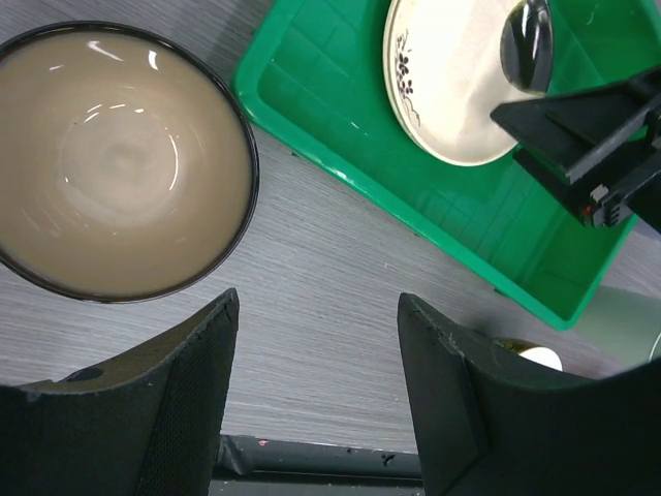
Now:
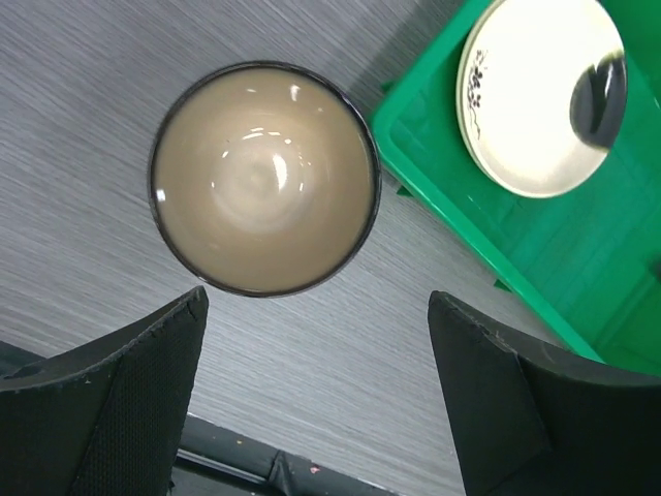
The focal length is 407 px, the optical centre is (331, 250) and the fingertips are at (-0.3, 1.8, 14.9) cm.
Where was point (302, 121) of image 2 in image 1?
[160, 91]
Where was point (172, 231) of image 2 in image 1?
[9, 242]
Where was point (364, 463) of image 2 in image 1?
[310, 427]
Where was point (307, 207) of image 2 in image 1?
[189, 186]
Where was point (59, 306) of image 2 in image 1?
out of view
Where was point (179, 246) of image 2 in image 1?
[20, 258]
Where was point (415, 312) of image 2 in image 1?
[338, 274]
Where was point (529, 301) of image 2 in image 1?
[447, 249]
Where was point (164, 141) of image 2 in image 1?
out of view
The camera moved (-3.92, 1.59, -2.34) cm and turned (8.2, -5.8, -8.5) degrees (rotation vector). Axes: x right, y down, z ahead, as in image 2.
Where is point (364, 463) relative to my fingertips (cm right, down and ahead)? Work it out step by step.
In image 1: (310, 427)
Lens distortion: small
Corrected for the turn = (310, 427) rotated by (-8.2, 5.8, 8.5) degrees = (319, 498)
Disparity in x = 319 − 364 = -45 px
Pixels from centre = 319 − 331 = -12 px
Depth = (focal length × move right − pixels from centre × move ahead) / disparity = (407 × (-3.92) − (-12) × (-2.34)) / (-45) = (-1595.44 − 28.08) / (-45) = -1623.52 / (-45) = 36.1 cm
Right of the camera ≈ 2.9 cm
Down from the camera ≈ 19.0 cm
From the fingertips = (right, down, depth) − fingertips = (2.9, 19.0, 36.1) − (-0.3, 1.8, 14.9) = (3.2, 17.2, 21.2) cm
If I closed now, would that point be between the fingertips? no
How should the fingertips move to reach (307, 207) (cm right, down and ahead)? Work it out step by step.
In image 1: (189, 186)
Lens distortion: small
Corrected for the turn = (189, 186) rotated by (-8.2, 5.8, 8.5) degrees = (242, 229)
Disparity in x = 242 − 307 = -65 px
Pixels from centre = 242 − 331 = -89 px
Depth = (focal length × move right − pixels from centre × move ahead) / disparity = (407 × (-3.92) − (-89) × (-2.34)) / (-65) = (-1595.44 − 208.26) / (-65) = -1803.7 / (-65) = 27.7 cm
Right of the camera = (x − centre x) × depth / focal length = (307 − 331) × 27.7 / 407 = -1.6 cm
Down from the camera = (y − centre y) × depth / focal length = (207 − 250) × 27.7 / 407 = -2.9 cm
From the fingertips = (right, down, depth) − fingertips = (-1.6, -2.9, 27.7) − (-0.3, 1.8, 14.9) = (-1.3, -4.7, 12.8) cm
If I closed now, would that point be between the fingertips? no
